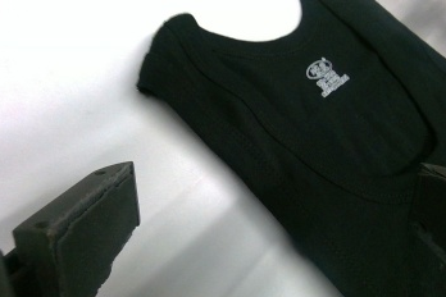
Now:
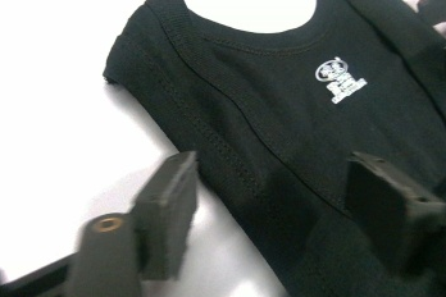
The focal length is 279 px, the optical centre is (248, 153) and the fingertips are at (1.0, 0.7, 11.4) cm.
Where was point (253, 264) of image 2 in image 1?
[272, 227]
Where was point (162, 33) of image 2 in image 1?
[180, 49]
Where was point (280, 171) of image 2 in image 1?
[284, 154]
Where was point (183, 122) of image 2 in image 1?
[205, 119]
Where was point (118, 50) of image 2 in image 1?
[149, 65]
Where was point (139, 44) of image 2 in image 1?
[165, 58]
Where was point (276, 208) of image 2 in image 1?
[285, 182]
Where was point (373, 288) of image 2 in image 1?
[365, 241]
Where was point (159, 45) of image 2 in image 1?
[180, 58]
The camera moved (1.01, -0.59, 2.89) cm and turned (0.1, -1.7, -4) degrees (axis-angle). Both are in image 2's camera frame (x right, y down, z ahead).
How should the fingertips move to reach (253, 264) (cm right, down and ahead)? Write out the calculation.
Same point in image 1: (272, 227)
Lens distortion: small
Without the rotation = (272, 227) rotated by (-0.1, 1.7, 4) degrees = (275, 230)
Parallax in y = 230 - 264 = -34 px
Pixels from centre = 230 - 153 = 77 px
Depth = (focal length · move down - pixels from centre · move ahead) / parallax = (279 · (-0.59) - 77 · 2.89) / (-34) = (-164.61 - 222.53) / (-34) = -387.14 / (-34) = 11.4 cm
Right of the camera = (x - centre x) · depth / focal length = (253 - 248) · 11.4 / 279 = 0.2 cm
Down from the camera = (y - centre y) · depth / focal length = (264 - 153) · 11.4 / 279 = 4.5 cm
Offset = (right, down, depth) - fingertips = (0.2, 4.5, 11.4) - (1.0, 0.7, 11.4) = (-0.8, 3.8, 0.0) cm
Between the fingers? no
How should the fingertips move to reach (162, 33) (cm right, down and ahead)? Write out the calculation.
Same point in image 1: (180, 49)
Lens distortion: small
Without the rotation = (180, 49) rotated by (-0.1, 1.7, 4) degrees = (196, 46)
Parallax in x = 196 - 162 = 34 px
Pixels from centre = 196 - 248 = -52 px
Depth = (focal length · move right - pixels from centre · move ahead) / parallax = (279 · 1.01 - (-52) · 2.89) / 34 = (281.79 - (-150.28)) / 34 = 432.07 / 34 = 12.7 cm
Right of the camera = (x - centre x) · depth / focal length = (162 - 248) · 12.7 / 279 = -3.9 cm
Down from the camera = (y - centre y) · depth / focal length = (33 - 153) · 12.7 / 279 = -5.5 cm
Offset = (right, down, depth) - fingertips = (-3.9, -5.5, 12.7) - (1.0, 0.7, 11.4) = (-4.9, -6.2, 1.3) cm
Between the fingers? no
